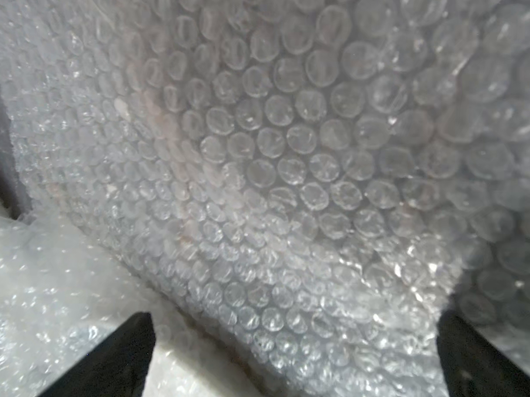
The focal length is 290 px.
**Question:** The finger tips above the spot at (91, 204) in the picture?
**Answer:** No.

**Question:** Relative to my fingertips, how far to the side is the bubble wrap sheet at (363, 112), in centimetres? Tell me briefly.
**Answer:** Something like 1.6 cm to the right.

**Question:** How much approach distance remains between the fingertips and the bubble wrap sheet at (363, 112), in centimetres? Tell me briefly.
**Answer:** The bubble wrap sheet at (363, 112): 1.7 cm.

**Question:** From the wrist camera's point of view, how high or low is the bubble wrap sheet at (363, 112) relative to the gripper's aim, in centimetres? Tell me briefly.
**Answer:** I'd say 6.2 cm up.

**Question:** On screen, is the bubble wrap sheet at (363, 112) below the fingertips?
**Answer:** No.

